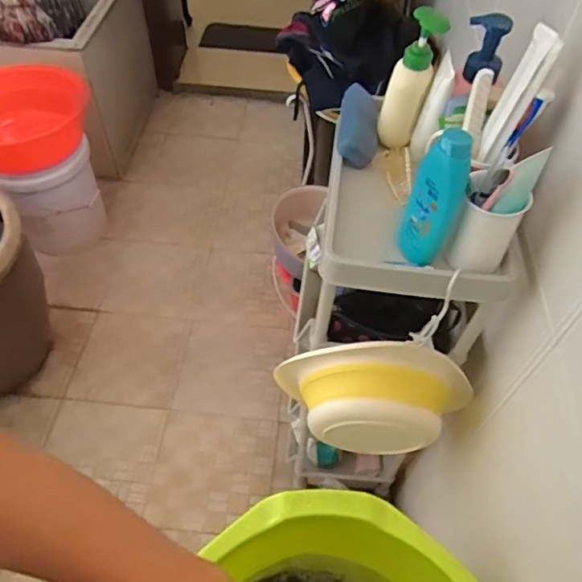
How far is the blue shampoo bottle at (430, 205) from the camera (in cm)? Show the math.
Endpoints: (458, 128), (413, 265)
True span ≈ 15.5 cm
Apparent span = √((458 − 413)² + (265 − 128)²) = 144 px
Focal length ≈ 520 px
Distance from the camera = focal length × true span / apparent span = 520 × 15.5 / 144 = 56.0 cm
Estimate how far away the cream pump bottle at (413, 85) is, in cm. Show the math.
Endpoints: (436, 10), (386, 147)
True span ≈ 18.5 cm
Apparent span = √((436 − 386)² + (147 − 10)²) = 146 px
Distance from the camera = focal length × true span / apparent span = 520 × 18.5 / 146 = 65.9 cm
